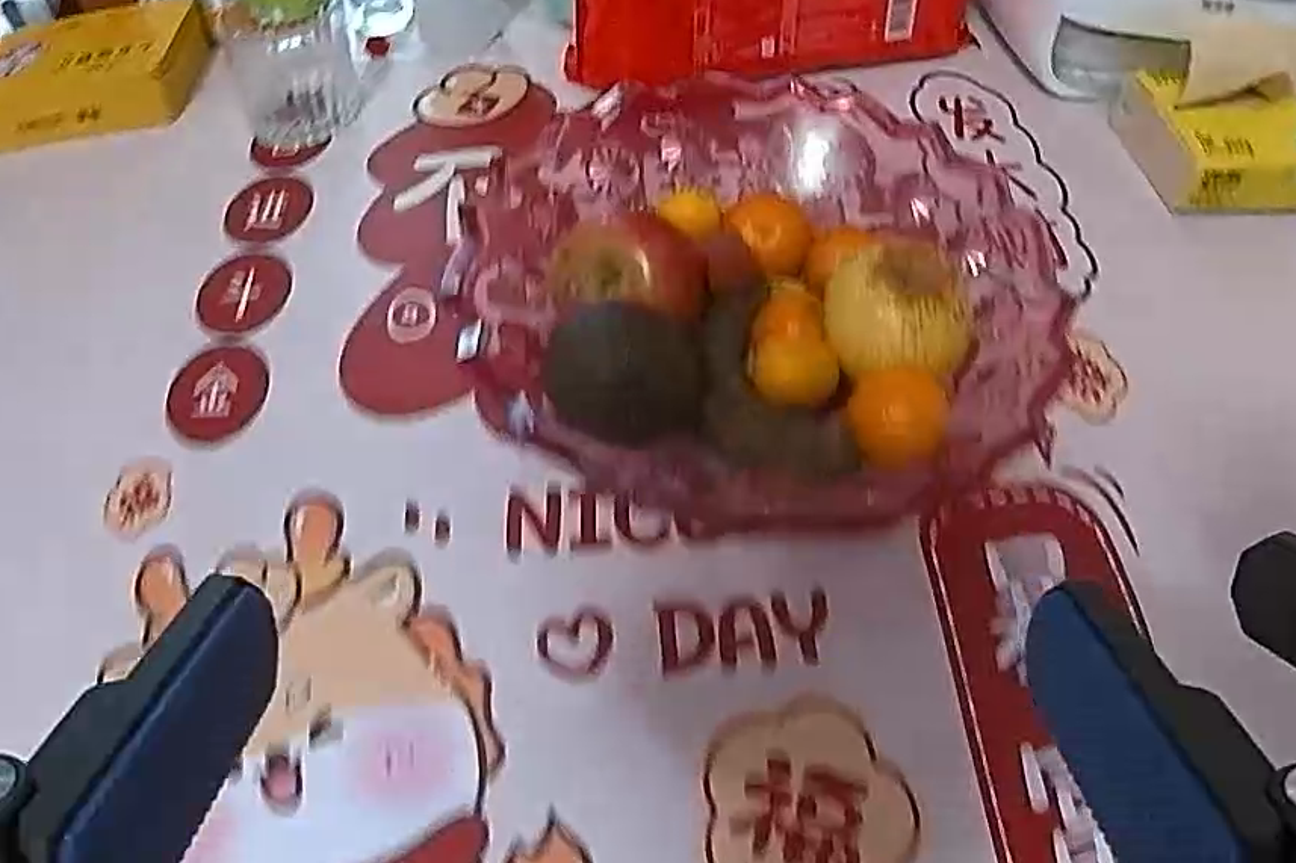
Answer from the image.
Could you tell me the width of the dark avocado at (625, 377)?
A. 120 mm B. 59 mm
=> B
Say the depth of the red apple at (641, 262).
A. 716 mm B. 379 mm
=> B
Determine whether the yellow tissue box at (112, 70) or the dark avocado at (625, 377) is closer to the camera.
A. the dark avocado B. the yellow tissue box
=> A
